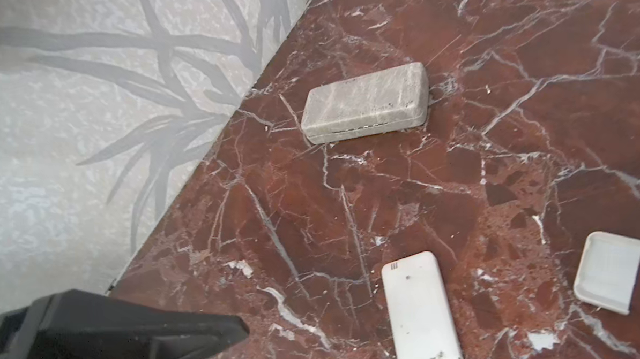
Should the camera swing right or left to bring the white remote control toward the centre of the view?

right

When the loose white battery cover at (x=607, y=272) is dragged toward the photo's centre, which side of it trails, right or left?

right

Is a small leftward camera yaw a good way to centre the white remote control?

no

